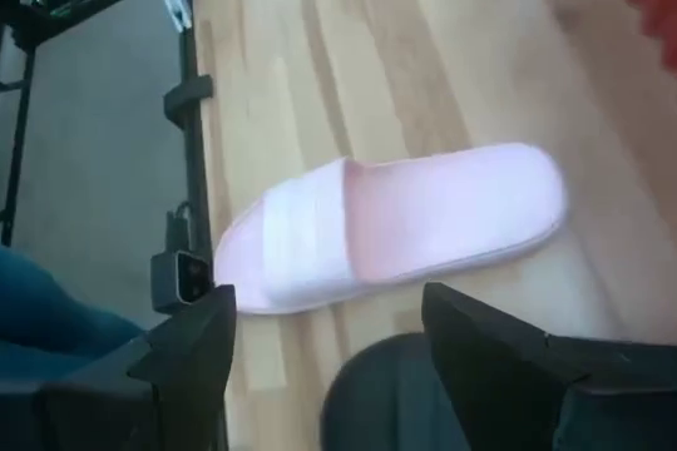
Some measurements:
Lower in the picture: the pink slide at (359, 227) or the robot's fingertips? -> The robot's fingertips.
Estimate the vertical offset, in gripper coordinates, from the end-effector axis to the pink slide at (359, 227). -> Down: 49 millimetres.
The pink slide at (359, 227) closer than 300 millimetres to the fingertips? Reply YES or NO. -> YES.
